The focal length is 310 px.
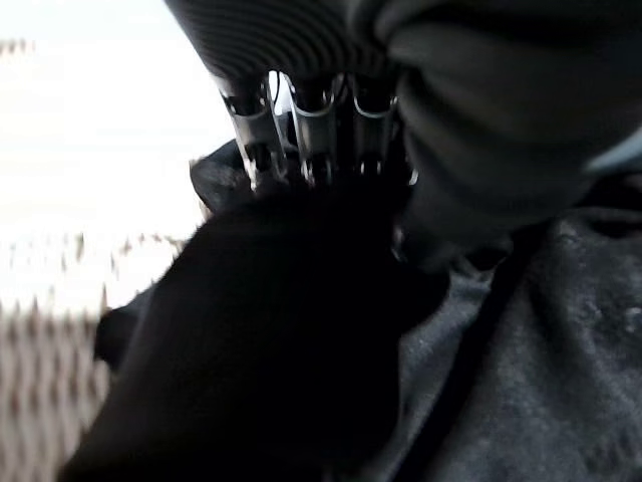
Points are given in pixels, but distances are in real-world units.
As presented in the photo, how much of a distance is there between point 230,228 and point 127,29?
0.196 meters

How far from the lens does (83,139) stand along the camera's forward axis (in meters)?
0.168

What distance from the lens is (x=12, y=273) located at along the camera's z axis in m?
0.131

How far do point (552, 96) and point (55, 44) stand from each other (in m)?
0.268

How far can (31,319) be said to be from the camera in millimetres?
124

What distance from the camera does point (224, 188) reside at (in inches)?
5.12

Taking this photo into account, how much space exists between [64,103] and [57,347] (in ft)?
0.459

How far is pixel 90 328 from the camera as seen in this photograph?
0.127 m

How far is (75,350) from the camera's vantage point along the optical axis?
0.124 metres

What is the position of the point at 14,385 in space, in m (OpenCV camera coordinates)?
(-0.114, 0.046, 0.113)

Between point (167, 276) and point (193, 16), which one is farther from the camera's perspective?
point (167, 276)

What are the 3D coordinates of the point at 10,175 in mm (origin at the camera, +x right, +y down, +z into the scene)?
(-153, -39, 150)

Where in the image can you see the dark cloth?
(281, 331)

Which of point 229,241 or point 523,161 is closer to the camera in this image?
point 523,161

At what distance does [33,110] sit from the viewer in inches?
6.75

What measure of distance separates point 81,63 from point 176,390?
0.740ft

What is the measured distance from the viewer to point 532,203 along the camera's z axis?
2.93 inches

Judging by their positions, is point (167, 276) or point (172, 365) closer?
point (172, 365)
